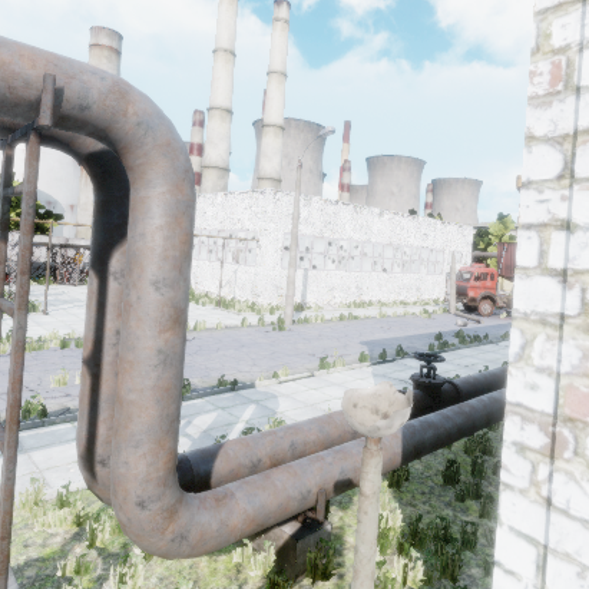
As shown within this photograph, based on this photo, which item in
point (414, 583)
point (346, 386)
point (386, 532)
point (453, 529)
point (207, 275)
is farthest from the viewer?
point (207, 275)

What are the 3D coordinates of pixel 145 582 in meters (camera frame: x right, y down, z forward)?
(-1.60, 3.15, 5.62)

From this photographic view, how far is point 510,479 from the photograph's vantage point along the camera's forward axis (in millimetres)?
2694

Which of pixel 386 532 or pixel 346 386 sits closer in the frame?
pixel 386 532

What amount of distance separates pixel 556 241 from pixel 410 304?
3650cm

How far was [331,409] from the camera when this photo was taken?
11.8m

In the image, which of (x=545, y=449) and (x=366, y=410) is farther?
(x=545, y=449)

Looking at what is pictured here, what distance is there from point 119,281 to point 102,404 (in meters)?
1.31

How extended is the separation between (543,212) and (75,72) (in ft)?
11.8

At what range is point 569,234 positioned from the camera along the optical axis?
238 centimetres

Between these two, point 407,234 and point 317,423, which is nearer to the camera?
point 317,423

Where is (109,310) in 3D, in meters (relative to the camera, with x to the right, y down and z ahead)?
(-1.91, 0.14, 5.12)

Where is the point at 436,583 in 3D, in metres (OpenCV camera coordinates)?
(1.78, 3.54, 5.83)

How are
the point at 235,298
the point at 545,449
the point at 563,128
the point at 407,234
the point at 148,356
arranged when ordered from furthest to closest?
the point at 407,234 → the point at 235,298 → the point at 148,356 → the point at 545,449 → the point at 563,128

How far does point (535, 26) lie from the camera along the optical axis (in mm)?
2470

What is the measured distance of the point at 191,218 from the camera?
14.6ft

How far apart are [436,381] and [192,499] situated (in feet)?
19.0

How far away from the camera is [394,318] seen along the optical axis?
2999 cm

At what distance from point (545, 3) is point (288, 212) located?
2883 centimetres

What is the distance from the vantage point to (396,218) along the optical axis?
125 ft

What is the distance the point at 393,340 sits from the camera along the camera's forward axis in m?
22.2

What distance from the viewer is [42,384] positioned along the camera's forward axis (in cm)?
1309

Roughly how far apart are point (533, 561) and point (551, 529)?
0.23 m
